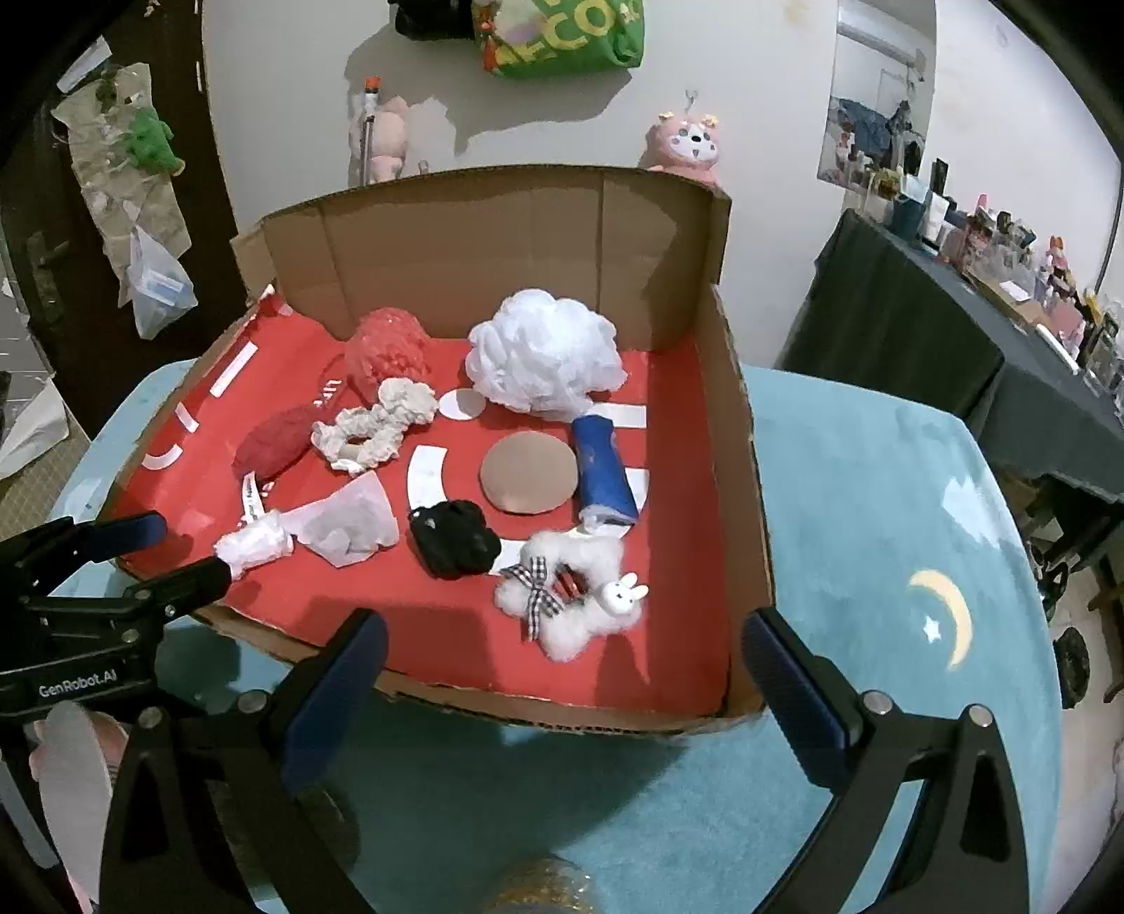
Q1. depth of the teal cloth
Answer in a sentence.
A1. From where the picture was taken, the teal cloth is about 216 mm away.

Q2. please estimate depth for the blue tube
Answer in a sentence.
A2. The blue tube appears at a camera distance of 221 mm.

Q3. how wide would u say the blue tube is
Tell me briefly.
A3. The true width of the blue tube is 26 mm.

Q4. From where the camera stands, is the dark cluttered table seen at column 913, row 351 or the pink plush closer? Answer in a sentence.
A4. From the camera's viewpoint, the closer of the dark cluttered table and the pink plush is the dark cluttered table.

Q5. between the white puff and the fluffy white bunny scrunchie which is further from camera
Answer in a sentence.
A5. Between the white puff and the fluffy white bunny scrunchie, the greater distance from the camera belongs to the white puff.

